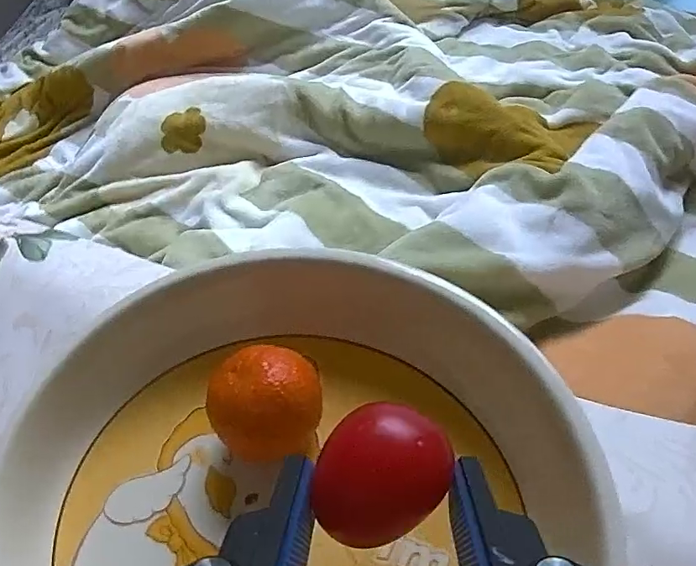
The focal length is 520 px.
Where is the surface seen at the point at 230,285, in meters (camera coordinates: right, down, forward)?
(-0.041, 0.001, 0.179)

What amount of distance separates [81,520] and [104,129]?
636mm

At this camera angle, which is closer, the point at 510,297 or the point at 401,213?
the point at 510,297

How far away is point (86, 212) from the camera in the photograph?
606 millimetres

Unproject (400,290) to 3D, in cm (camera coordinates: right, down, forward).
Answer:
(1.7, 0.2, 16.3)

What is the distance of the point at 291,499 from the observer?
9.5 centimetres

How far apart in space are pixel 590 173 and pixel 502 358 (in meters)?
0.316

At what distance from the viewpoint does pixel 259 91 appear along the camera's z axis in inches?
23.32

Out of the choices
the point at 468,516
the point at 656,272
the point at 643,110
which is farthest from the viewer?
the point at 643,110

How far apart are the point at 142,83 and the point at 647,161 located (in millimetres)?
698

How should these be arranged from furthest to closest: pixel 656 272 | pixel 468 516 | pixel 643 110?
pixel 643 110
pixel 656 272
pixel 468 516

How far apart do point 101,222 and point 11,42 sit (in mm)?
807

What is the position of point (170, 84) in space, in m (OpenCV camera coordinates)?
(-0.253, -0.288, 0.671)

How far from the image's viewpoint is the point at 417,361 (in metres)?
0.166

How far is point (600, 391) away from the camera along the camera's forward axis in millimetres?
300

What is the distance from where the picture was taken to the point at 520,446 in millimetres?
137

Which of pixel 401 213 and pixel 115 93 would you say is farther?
pixel 115 93

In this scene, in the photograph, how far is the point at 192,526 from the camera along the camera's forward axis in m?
0.148

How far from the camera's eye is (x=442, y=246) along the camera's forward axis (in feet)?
1.257

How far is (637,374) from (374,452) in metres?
0.276

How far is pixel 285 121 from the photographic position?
0.578 meters

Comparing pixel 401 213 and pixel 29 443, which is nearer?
pixel 29 443

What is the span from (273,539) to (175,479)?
0.306ft
